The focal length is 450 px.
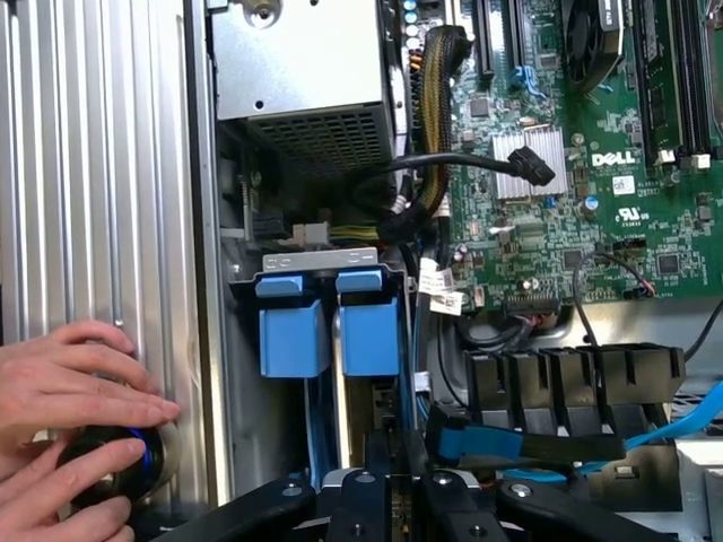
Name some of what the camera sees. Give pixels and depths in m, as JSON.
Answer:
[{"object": "grey metal box", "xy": [301, 69], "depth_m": 0.165}, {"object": "ribbed case wall", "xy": [102, 171], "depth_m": 0.363}, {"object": "round black knob", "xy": [136, 477], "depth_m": 0.306}]

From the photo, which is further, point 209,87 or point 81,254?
point 81,254

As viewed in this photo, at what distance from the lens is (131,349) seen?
1.121 feet

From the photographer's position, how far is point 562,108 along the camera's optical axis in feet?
0.974

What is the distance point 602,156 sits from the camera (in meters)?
0.293

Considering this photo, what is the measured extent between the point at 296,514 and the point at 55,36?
17.52 inches

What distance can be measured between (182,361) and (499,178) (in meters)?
0.272

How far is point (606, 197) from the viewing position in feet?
0.958

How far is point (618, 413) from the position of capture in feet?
0.703

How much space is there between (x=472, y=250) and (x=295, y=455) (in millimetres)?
171

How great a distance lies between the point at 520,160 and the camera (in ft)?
0.776

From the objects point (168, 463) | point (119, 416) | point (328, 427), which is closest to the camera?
point (328, 427)

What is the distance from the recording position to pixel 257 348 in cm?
19.6

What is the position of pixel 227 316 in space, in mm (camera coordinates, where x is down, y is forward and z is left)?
(16, 171, 51)

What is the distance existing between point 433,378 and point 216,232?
19.2cm

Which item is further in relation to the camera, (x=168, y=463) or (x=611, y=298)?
(x=168, y=463)

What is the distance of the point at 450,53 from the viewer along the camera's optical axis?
0.746ft

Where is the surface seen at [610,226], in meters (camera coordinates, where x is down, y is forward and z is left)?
(-0.033, 0.291, -0.165)
